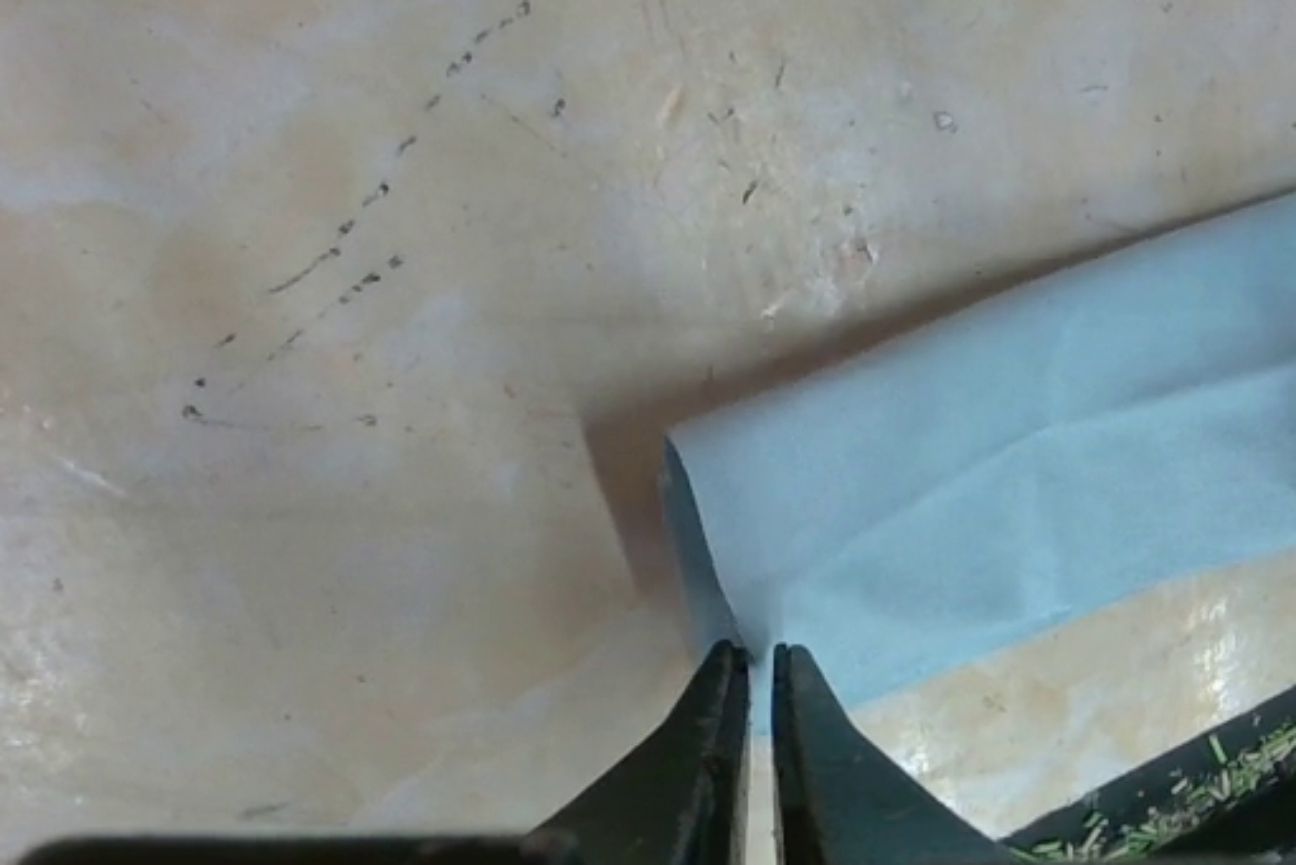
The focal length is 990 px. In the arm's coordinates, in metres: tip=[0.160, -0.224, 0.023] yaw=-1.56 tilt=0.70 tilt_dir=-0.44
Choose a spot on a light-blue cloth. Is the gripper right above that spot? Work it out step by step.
Light-blue cloth: pixel (1145, 417)
Spot straight below the gripper: (757, 666)
Offset right in the picture ≈ 0.072 m
Offset up in the picture ≈ 0.034 m
Picture right, in the arm's axes = (cos(yaw), sin(yaw)) = (cos(-1.56), sin(-1.56)) = (0.011, -1.000)
Picture up, in the arm's axes = (-sin(yaw), cos(yaw)) = (1.000, 0.011)
Move = offset right × picture right + offset up × picture up = 0.072 × (0.011, -1.000) + 0.034 × (1.000, 0.011) = (0.035, -0.072) m
Goal = tip + move = (0.160, -0.224) + (0.035, -0.072) = (0.195, -0.296) m
Length of the move = √(0.035² + (-0.072)²) = 0.080 m
Lined up (within 0.02 m)? 0.080 ≥ 0.02, so no
